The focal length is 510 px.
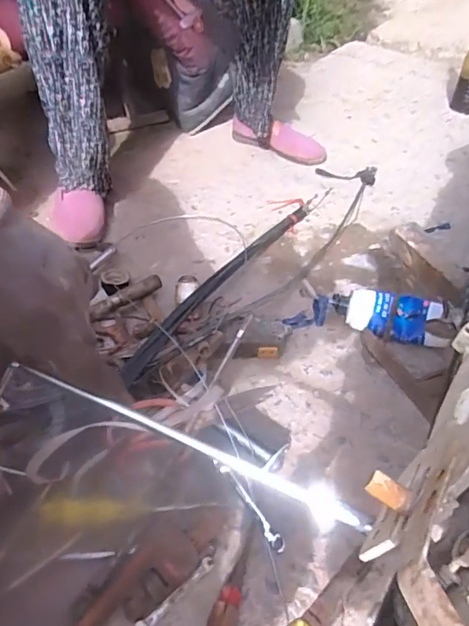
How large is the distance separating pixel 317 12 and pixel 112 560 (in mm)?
2264

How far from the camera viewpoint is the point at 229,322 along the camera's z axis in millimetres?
772

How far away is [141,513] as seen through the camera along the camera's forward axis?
1.866 feet

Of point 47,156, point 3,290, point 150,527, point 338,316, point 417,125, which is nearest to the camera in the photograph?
point 3,290

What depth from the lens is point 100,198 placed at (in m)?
1.023

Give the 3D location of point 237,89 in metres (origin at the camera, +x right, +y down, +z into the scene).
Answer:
(0.007, -0.504, 1.195)

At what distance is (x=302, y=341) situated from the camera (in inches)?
31.79

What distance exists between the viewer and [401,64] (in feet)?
5.868

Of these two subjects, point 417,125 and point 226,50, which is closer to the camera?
point 226,50

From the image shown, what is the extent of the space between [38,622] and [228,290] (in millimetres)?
547

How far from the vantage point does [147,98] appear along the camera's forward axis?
4.489 ft

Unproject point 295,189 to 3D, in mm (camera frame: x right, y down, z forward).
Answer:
(136, -271, 1152)

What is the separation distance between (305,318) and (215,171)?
1.675ft

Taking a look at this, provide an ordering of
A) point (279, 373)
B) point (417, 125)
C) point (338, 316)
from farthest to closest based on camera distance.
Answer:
point (417, 125) → point (338, 316) → point (279, 373)

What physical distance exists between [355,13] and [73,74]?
1737mm

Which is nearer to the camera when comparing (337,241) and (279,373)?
(279,373)

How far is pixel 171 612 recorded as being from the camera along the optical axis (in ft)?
1.652

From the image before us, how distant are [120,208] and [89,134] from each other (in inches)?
7.54

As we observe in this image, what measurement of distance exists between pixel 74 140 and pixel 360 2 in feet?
5.844

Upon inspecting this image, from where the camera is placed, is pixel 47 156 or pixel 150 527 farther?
pixel 47 156

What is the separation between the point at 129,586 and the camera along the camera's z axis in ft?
1.638

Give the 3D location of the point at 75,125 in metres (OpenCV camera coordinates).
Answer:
(-0.274, -0.322, 0.911)

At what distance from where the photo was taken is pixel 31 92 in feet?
4.594
